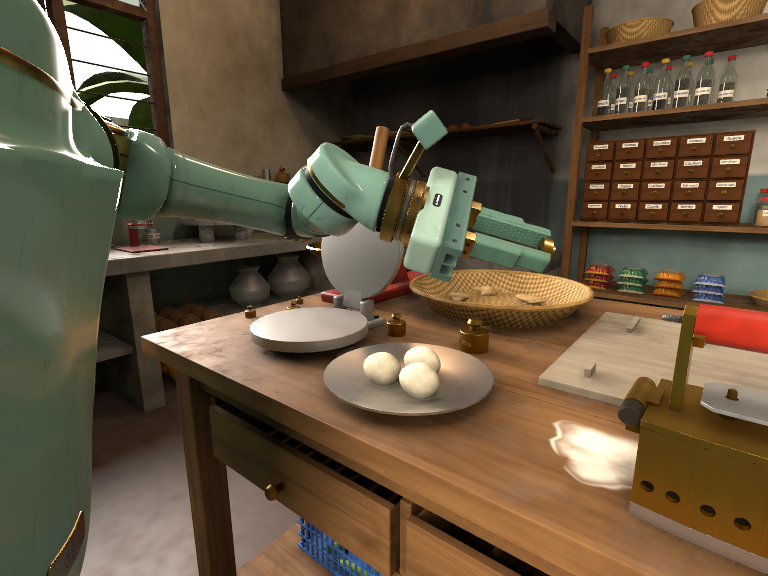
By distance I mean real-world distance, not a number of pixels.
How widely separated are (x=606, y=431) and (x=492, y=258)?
225mm

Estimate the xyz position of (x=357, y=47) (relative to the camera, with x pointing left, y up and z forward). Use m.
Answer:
(0.164, 1.488, 2.598)

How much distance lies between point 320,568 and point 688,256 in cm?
245.6

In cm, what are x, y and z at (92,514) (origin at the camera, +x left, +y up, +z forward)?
(96.1, -74.7, 138.4)

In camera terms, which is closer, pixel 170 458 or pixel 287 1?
pixel 170 458

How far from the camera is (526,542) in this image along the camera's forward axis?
32.8 centimetres

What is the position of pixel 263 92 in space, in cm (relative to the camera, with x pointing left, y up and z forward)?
(84.5, 137.1, 294.5)

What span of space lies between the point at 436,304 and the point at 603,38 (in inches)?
95.17

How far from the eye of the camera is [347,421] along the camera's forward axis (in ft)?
1.522

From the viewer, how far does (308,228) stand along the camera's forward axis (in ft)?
1.948

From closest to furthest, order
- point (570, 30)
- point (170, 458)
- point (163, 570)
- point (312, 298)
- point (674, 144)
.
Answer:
1. point (312, 298)
2. point (163, 570)
3. point (170, 458)
4. point (674, 144)
5. point (570, 30)

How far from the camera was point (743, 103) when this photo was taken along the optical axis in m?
1.810

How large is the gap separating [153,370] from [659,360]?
209.8cm

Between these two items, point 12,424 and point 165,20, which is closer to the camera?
point 12,424

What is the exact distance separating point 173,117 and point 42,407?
2694 mm

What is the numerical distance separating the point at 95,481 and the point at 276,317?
134.5 centimetres

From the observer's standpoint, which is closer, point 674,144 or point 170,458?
point 170,458

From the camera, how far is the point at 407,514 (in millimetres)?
482

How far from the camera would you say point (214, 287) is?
284.9 centimetres

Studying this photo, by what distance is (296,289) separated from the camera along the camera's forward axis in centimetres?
286.0

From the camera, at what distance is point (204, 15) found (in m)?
2.562

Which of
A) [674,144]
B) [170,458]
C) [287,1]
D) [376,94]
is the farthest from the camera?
[376,94]

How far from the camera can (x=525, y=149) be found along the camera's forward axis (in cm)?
280.2
